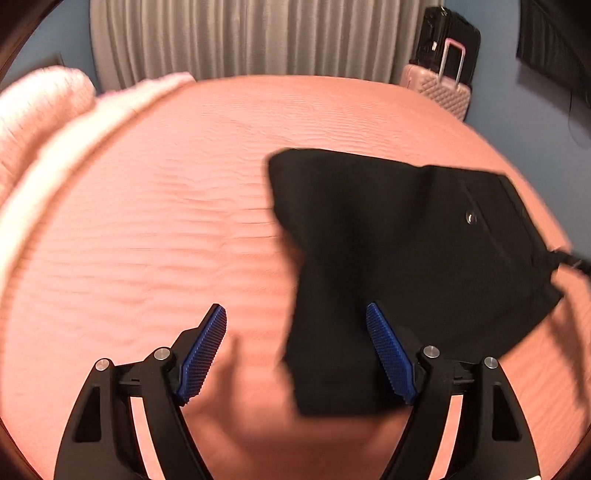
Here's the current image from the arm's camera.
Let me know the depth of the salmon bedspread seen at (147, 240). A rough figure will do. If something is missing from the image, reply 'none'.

0.19 meters

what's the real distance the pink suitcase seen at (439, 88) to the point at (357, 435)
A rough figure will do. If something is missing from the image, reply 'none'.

1.45 meters

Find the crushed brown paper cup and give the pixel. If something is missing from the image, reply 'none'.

none

